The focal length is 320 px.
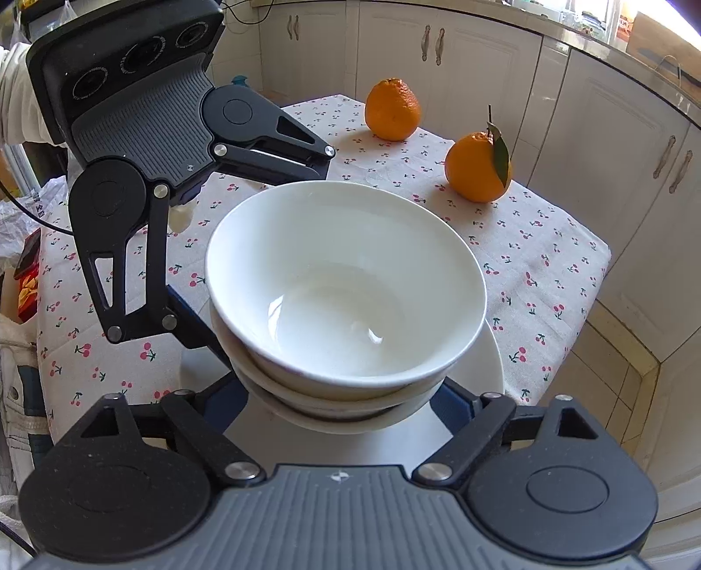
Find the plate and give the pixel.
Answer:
(491, 364)

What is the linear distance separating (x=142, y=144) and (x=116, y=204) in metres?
0.033

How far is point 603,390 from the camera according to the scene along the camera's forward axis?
0.734 metres

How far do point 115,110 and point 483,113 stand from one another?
105.7 cm

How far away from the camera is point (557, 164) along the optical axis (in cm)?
74.1

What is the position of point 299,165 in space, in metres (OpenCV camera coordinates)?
(-0.023, -0.077, 0.175)

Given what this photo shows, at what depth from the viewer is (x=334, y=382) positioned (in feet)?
0.256

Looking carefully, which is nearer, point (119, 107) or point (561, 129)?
point (119, 107)

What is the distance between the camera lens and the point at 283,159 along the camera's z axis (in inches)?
6.65

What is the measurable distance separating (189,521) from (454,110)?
1.188 m

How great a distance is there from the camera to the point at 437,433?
0.581 feet

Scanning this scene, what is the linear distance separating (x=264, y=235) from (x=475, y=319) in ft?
0.293

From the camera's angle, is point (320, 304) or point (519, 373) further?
point (519, 373)

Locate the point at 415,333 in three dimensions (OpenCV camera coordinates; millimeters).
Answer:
(31, 13, 131)

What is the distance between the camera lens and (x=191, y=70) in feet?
0.425

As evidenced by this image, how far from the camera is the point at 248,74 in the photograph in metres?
1.566

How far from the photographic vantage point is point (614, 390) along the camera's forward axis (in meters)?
0.729

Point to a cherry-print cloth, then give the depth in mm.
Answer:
(525,246), 302 mm

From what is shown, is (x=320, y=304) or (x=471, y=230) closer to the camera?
(x=320, y=304)
